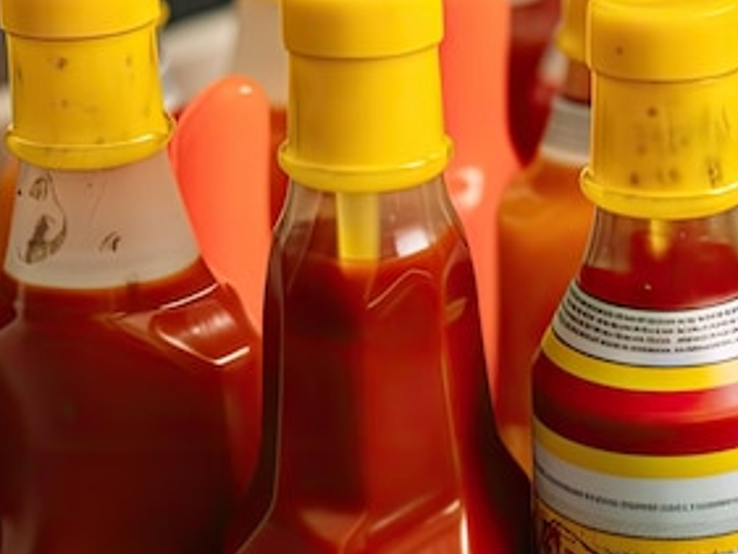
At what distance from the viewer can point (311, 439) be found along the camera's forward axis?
0.48 meters

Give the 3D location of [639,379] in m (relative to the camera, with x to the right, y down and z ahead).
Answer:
(0.06, 0.02, 0.46)

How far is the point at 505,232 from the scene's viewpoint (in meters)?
0.59

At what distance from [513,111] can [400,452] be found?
0.99ft

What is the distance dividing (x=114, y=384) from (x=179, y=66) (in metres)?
0.36

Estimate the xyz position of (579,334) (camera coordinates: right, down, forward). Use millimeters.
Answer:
(47, 13, 472)

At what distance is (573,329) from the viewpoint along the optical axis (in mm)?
474

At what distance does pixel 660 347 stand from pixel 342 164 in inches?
3.2

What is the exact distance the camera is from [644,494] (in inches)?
18.0

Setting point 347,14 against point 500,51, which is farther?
point 500,51

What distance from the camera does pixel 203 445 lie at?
518mm

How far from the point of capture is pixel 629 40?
45 cm

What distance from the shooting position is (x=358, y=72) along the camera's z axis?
1.49 feet

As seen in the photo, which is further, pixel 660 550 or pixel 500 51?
pixel 500 51

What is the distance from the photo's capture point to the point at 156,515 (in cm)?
52

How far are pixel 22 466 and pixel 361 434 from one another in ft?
0.33

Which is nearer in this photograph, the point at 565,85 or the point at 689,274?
the point at 689,274

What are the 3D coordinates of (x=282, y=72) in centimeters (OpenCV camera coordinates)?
(-3, -6, 64)

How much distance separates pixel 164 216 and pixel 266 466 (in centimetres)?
7

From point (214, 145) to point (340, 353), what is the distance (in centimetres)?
11

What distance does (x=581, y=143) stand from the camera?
58cm
